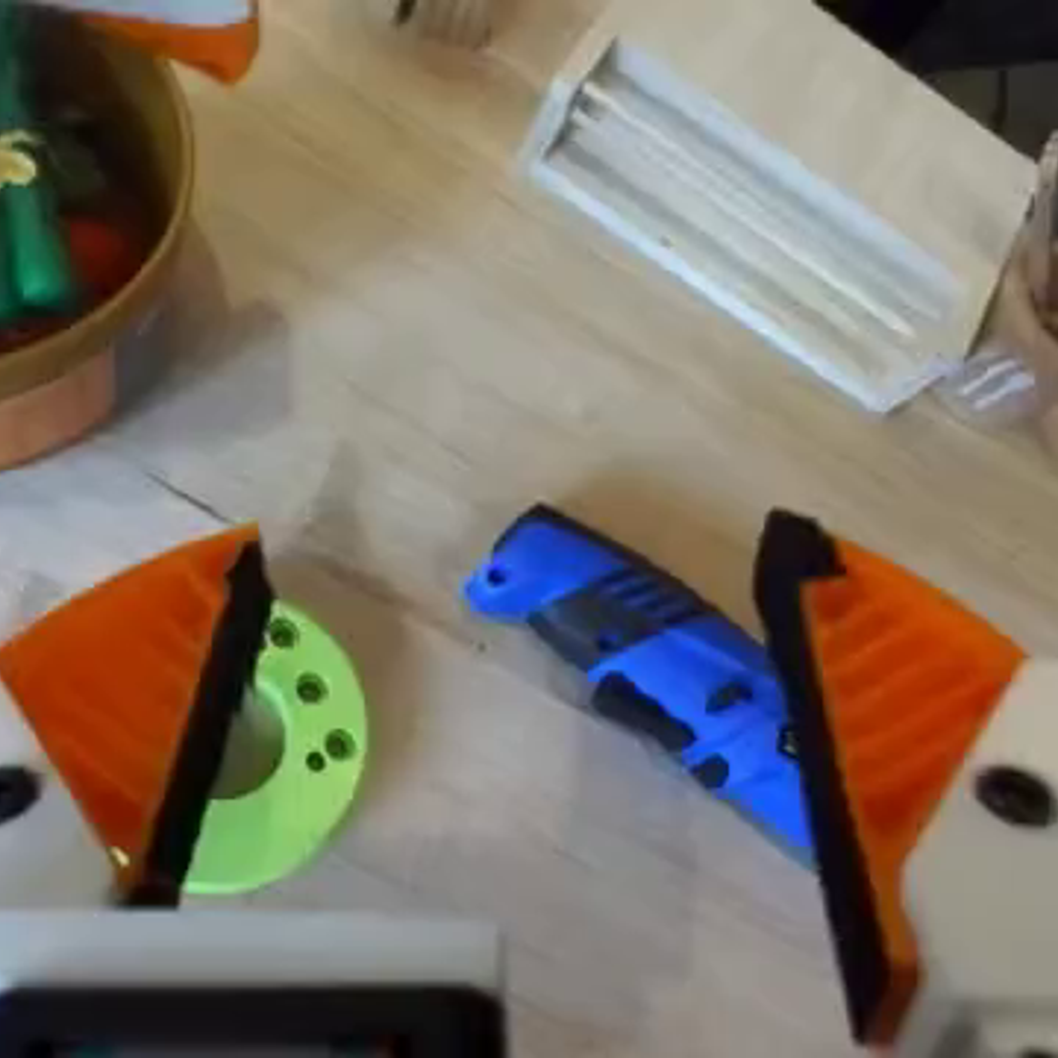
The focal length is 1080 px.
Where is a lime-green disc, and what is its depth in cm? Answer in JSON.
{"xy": [280, 747], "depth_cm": 32.2}
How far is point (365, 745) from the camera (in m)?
0.322
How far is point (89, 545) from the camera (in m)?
0.344
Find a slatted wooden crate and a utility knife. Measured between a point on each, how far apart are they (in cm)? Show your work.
Slatted wooden crate: at (794, 218), depth ~ 41.9 cm
Utility knife: at (662, 662), depth ~ 33.6 cm
Difference in the image plane ~ 17.4 cm
Depth difference = 41.9 - 33.6 = 8.3 cm
Total distance = sqrt(difference in the image plane**2 + depth difference**2) = sqrt(17.4**2 + 8.3**2) = 19.3 cm
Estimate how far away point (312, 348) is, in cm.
38.7
